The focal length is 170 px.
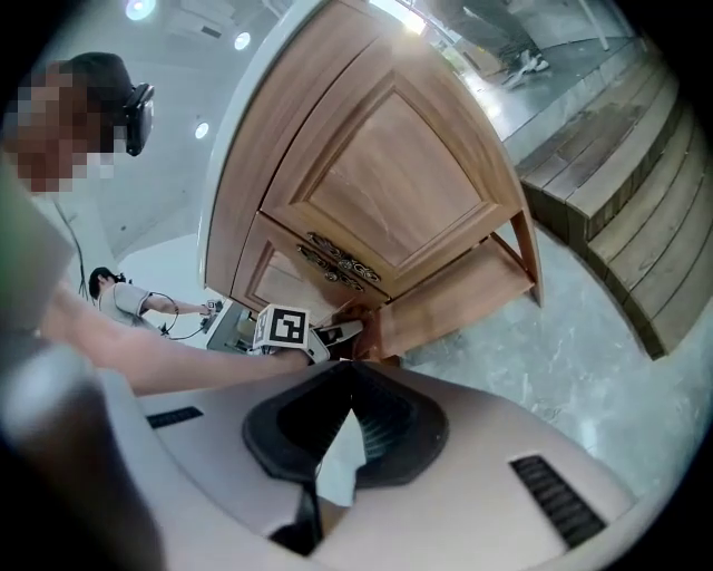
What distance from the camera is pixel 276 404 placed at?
0.056 metres

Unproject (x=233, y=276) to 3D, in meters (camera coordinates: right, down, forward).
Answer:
(-0.256, -0.015, 0.311)

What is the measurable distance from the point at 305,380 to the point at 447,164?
0.245m

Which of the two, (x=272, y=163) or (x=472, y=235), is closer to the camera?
(x=272, y=163)

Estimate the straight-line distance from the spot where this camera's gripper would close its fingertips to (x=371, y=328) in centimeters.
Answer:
22.8

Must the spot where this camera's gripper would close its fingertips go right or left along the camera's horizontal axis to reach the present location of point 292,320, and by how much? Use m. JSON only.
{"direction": "left", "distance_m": 0.086}

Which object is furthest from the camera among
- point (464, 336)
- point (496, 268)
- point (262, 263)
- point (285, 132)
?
point (464, 336)

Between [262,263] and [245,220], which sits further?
[262,263]

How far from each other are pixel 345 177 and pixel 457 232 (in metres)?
0.168

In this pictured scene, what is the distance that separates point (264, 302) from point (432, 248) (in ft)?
1.224

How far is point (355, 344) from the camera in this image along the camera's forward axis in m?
0.320

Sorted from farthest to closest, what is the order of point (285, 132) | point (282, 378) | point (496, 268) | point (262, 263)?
point (496, 268)
point (262, 263)
point (285, 132)
point (282, 378)

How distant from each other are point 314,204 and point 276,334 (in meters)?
0.188

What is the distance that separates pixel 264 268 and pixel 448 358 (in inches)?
23.55

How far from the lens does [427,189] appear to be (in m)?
0.183

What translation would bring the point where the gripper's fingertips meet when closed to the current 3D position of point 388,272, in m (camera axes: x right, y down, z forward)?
(0.063, -0.070, 0.165)

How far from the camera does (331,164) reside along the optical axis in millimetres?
171

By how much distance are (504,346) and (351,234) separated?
1.715 feet

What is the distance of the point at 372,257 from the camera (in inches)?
10.21

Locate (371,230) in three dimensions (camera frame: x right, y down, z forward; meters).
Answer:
(0.025, -0.075, 0.231)

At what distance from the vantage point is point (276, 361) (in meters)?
0.220

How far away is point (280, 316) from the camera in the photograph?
0.237 meters

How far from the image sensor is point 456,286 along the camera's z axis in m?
0.457

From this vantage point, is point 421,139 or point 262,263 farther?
point 262,263

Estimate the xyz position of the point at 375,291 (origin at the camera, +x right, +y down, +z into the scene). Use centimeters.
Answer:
(3.9, 1.6, 30.0)

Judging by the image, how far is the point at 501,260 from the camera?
36.3 centimetres

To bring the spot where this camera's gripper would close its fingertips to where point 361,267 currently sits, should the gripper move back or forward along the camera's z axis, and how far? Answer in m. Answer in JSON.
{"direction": "forward", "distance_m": 0.157}
